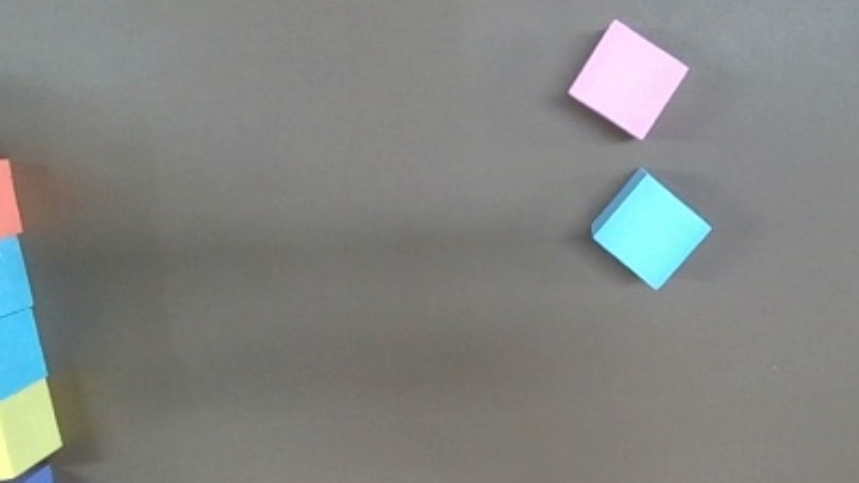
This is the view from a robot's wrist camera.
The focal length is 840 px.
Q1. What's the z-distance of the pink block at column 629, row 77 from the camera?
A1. 22.9 inches.

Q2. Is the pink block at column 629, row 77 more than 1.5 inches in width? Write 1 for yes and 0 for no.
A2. 1

